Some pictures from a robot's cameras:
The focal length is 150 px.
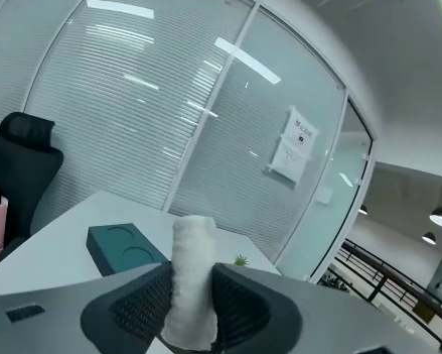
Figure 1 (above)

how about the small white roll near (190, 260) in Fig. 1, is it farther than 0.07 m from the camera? yes
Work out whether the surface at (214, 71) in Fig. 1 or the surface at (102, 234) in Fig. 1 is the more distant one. surface at (214, 71) in Fig. 1
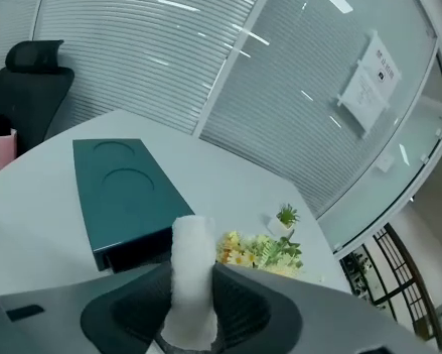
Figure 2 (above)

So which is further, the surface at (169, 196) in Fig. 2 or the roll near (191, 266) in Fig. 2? surface at (169, 196) in Fig. 2
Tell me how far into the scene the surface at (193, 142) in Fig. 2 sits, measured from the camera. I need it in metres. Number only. 0.646
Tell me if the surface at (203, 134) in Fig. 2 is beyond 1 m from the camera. no
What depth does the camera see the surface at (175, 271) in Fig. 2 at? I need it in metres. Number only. 0.091
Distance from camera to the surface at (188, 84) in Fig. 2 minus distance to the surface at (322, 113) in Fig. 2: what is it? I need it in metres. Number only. -0.107
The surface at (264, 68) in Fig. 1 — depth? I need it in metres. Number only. 0.945
